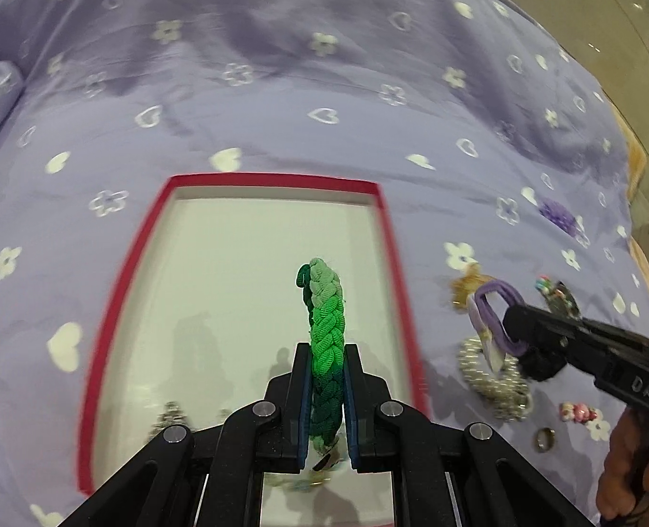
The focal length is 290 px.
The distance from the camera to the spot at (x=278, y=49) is 350 mm.
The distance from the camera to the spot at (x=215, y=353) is 186 mm.
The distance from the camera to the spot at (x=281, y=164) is 321 mm.
